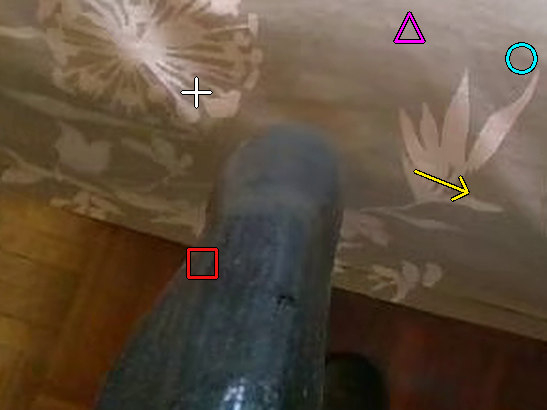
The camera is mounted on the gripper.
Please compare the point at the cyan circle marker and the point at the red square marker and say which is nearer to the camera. point at the red square marker
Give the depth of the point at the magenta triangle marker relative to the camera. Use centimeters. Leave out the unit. 25.8
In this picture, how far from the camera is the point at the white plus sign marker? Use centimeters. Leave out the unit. 28.3
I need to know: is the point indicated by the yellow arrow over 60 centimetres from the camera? No.
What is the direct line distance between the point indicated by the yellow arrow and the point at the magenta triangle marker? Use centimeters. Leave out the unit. 6.8
